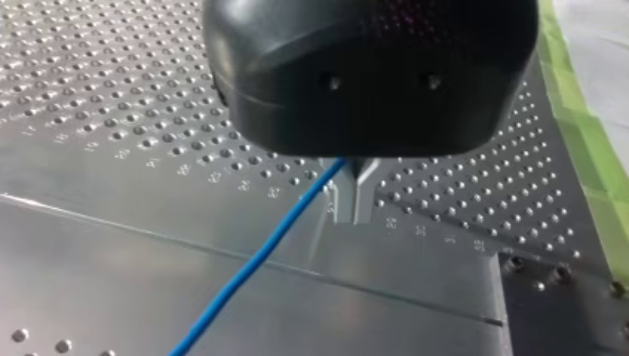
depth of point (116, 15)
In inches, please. ~16 inches
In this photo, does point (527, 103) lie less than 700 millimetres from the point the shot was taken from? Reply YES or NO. YES
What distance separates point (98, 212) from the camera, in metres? ~0.26 metres
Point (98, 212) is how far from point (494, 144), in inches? ~12 inches
